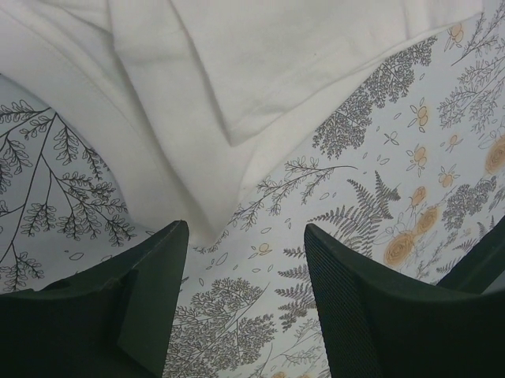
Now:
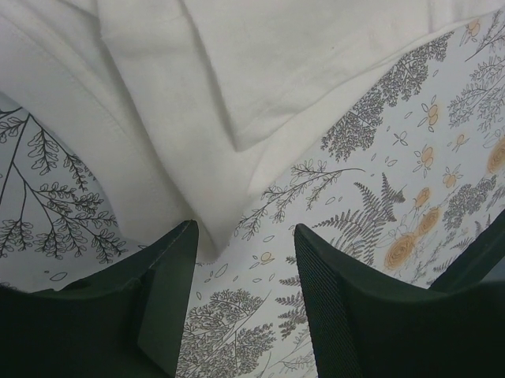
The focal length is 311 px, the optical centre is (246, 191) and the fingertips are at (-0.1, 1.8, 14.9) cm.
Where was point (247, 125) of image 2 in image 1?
[238, 122]
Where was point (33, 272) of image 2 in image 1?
[55, 251]
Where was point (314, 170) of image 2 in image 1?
[307, 166]
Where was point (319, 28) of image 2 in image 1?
[301, 38]
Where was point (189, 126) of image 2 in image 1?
[188, 123]
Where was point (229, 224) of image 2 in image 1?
[226, 213]
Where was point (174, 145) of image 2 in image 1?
[175, 140]
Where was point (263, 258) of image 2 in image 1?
[261, 249]
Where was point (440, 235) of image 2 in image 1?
[441, 235]
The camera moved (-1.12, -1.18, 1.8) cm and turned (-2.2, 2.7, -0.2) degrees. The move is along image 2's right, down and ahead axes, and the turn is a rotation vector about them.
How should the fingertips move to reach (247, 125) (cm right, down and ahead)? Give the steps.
In image 1: (238, 122)
Lens distortion: small
Without the rotation = (238, 122) rotated by (2.2, -2.7, 0.2) degrees = (223, 109)
Parallax in x = 223 - 247 = -24 px
Pixels from centre = 223 - 246 = -23 px
Depth = (focal length · move right - pixels from centre · move ahead) / parallax = (311 · (-1.12) - (-23) · 1.8) / (-24) = (-348.32 - (-41.4)) / (-24) = -306.92 / (-24) = 12.8 cm
Right of the camera = (x - centre x) · depth / focal length = (247 - 246) · 12.8 / 311 = 0.0 cm
Down from the camera = (y - centre y) · depth / focal length = (125 - 191) · 12.8 / 311 = -2.7 cm
From the fingertips = (right, down, depth) - fingertips = (0.0, -2.7, 12.8) - (-0.1, 1.8, 14.9) = (0.1, -4.5, -2.1) cm
Would the fingertips close on that exact spot? no
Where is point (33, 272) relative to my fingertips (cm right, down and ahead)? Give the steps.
In image 1: (55, 251)
Lens distortion: small
Without the rotation = (55, 251) rotated by (2.2, -2.7, 0.2) degrees = (35, 240)
Parallax in y = 240 - 272 = -32 px
Pixels from centre = 240 - 191 = 49 px
Depth = (focal length · move down - pixels from centre · move ahead) / parallax = (311 · (-1.18) - 49 · 1.8) / (-32) = (-366.98 - 88.2) / (-32) = -455.18 / (-32) = 14.2 cm
Right of the camera ≈ -9.9 cm
Down from the camera ≈ 3.8 cm
From the fingertips = (right, down, depth) - fingertips = (-9.9, 3.8, 14.2) - (-0.1, 1.8, 14.9) = (-9.8, 2.0, -0.7) cm
Would the fingertips close on that exact spot? no
